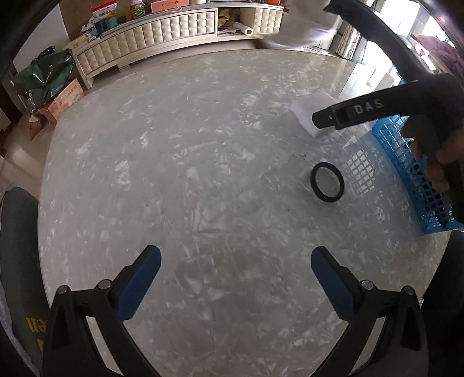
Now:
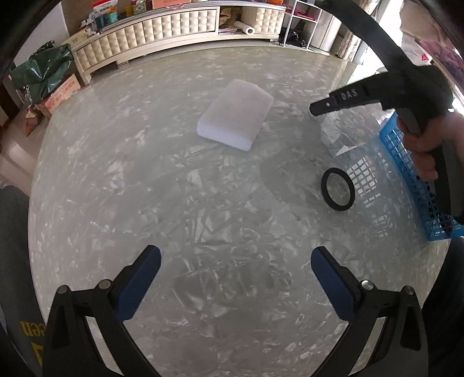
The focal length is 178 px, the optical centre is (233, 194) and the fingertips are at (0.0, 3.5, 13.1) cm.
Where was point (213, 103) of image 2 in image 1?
[211, 105]
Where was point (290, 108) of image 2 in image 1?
[282, 107]
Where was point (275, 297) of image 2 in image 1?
[267, 282]
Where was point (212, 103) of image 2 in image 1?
[210, 105]
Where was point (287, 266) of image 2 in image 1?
[278, 252]
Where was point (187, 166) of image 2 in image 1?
[187, 163]
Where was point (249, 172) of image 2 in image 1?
[243, 167]
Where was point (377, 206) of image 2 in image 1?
[368, 199]
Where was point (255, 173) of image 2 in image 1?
[248, 168]
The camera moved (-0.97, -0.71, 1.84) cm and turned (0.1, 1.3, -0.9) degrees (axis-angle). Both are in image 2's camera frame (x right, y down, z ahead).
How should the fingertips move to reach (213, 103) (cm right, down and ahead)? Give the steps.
Match in image 1: (211, 105)
Lens distortion: too large to triangulate
Estimated depth ≈ 21.3 cm
Right of the camera ≈ -2.7 cm
Down from the camera ≈ -12.0 cm
From the fingertips = (right, down, depth) − fingertips = (-2.7, -12.0, 21.3) − (0.0, 3.5, 13.1) = (-2.7, -15.5, 8.2) cm
Would closing now pinch that exact spot? no
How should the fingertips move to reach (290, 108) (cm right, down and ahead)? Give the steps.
Match in image 1: (282, 107)
Lens distortion: too large to triangulate
Estimated depth ≈ 22.5 cm
Right of the camera ≈ 8.2 cm
Down from the camera ≈ -12.3 cm
From the fingertips = (right, down, depth) − fingertips = (8.2, -12.3, 22.5) − (0.0, 3.5, 13.1) = (8.2, -15.8, 9.4) cm
Would closing now pinch that exact spot? no
